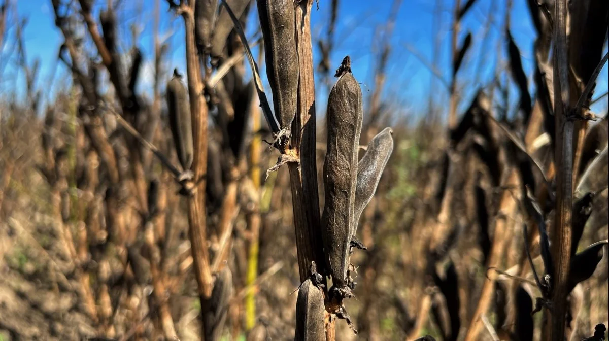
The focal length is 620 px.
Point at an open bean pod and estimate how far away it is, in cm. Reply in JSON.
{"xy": [341, 171], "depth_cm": 18.7}
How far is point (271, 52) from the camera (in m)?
0.191
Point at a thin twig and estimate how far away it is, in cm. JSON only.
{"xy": [146, 144], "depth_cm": 26.6}
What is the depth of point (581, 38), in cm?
21.8
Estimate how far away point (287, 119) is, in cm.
19.1
